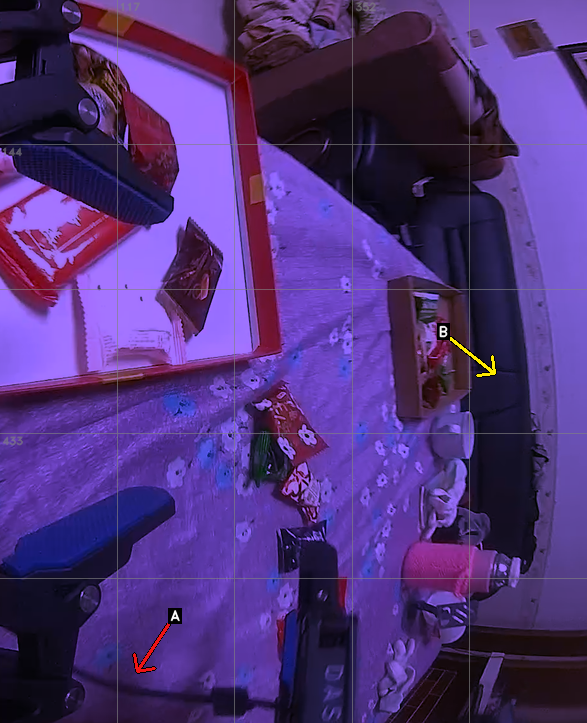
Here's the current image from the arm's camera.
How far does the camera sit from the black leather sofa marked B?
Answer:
145.8 centimeters.
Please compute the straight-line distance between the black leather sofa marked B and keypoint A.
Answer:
157.8 centimeters.
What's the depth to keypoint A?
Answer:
19.8 centimeters.
